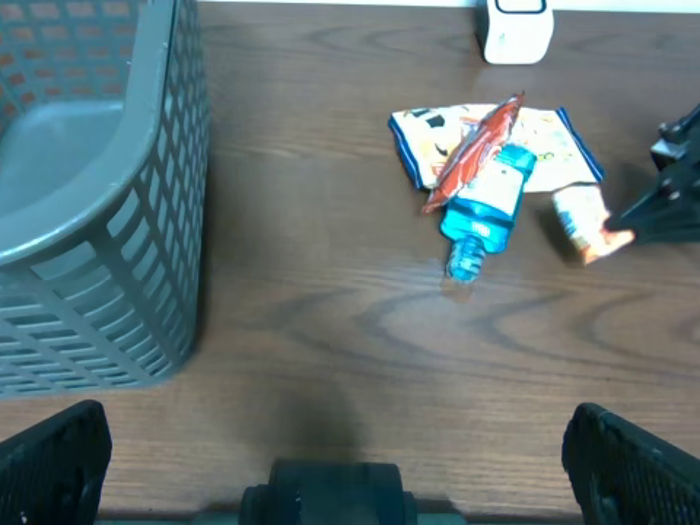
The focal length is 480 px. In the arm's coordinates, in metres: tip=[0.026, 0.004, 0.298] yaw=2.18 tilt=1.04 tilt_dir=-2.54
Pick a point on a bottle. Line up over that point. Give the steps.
Bottle: at (480, 218)
Going straight down, the gripper lands: below the image
Offset right in the image: about 0.152 m
Offset up in the image: about 0.277 m
Image right, in the arm's axes = (cos(yaw), sin(yaw)) = (cos(2.18), sin(2.18)) = (-0.572, 0.820)
Image up, in the arm's axes = (-sin(yaw), cos(yaw)) = (-0.820, -0.572)
Move = offset right * image right + offset up * image up = 0.152 * (-0.572, 0.820) + 0.277 * (-0.820, -0.572) = (-0.314, -0.034) m
Goal = tip + move = (0.026, 0.004) + (-0.314, -0.034) = (-0.288, -0.030) m
Length of the move = sqrt((-0.314)^2 + (-0.034)^2) = 0.316 m
Lined up to begin with (within 0.02 m)? 0.316 >= 0.02, so no
